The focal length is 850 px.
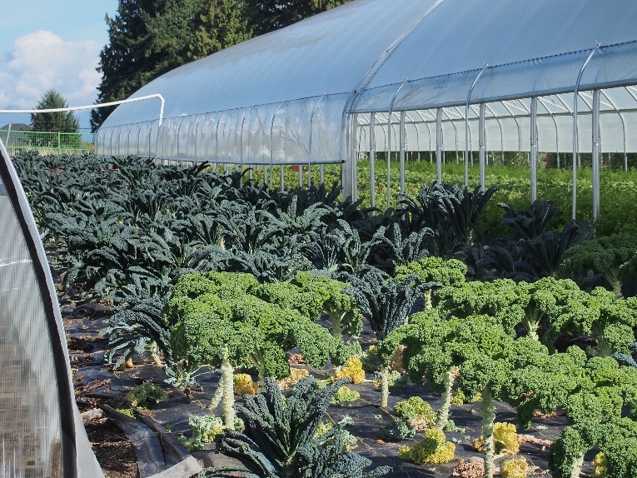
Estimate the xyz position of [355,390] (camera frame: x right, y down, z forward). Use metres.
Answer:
(0.26, 1.05, 5.91)

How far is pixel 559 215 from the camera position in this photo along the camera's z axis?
31.2ft

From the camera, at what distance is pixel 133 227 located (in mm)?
9493

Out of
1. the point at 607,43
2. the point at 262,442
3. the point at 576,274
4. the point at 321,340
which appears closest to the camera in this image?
the point at 262,442

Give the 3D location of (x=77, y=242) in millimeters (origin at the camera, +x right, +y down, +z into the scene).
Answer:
(-2355, 36, 8411)

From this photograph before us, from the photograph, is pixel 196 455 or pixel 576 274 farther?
pixel 576 274

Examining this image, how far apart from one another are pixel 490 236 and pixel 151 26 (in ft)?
135

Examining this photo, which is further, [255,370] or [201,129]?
[201,129]

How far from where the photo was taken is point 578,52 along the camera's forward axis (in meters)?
8.84

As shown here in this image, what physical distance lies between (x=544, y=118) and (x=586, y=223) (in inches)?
456

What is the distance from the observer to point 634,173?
13008 millimetres

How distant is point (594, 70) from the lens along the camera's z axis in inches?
332

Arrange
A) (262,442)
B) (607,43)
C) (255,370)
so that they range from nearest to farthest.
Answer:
(262,442) < (255,370) < (607,43)

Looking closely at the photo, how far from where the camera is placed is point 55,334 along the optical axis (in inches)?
110

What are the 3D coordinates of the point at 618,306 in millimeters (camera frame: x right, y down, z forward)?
(1665, 373, 4667)

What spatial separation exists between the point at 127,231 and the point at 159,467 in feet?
13.6

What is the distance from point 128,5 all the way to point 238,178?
38.6m

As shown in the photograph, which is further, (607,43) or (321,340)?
(607,43)

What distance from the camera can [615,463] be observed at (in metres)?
2.96

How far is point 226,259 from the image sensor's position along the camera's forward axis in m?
6.94

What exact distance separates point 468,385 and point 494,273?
354 centimetres

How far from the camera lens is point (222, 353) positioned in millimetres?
4592

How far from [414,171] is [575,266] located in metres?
12.7
